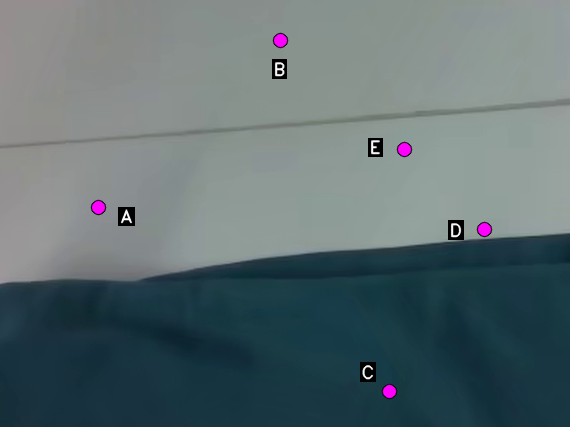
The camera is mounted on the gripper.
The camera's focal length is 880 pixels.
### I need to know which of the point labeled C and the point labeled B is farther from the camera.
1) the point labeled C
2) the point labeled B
2

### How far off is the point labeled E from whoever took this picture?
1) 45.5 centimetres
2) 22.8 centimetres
1

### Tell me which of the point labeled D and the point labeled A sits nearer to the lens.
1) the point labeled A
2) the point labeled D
2

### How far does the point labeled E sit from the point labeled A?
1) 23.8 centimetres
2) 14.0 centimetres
1

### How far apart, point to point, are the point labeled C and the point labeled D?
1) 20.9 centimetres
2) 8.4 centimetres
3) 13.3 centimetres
2

